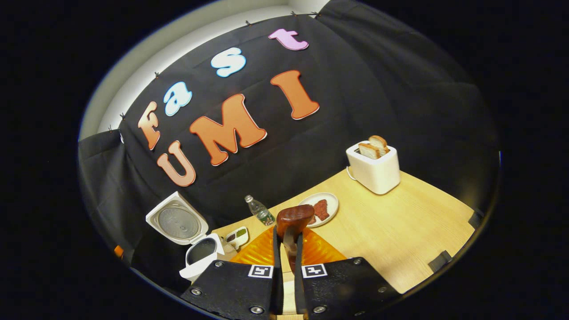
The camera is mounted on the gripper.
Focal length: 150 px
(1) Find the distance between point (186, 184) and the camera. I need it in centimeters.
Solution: 75.7
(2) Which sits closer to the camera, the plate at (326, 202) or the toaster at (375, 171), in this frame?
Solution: toaster
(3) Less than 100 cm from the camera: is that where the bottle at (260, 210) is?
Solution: Yes
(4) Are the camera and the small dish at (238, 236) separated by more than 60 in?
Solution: No
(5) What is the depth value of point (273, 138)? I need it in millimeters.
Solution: 714
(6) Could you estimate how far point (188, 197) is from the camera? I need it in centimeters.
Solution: 79.1
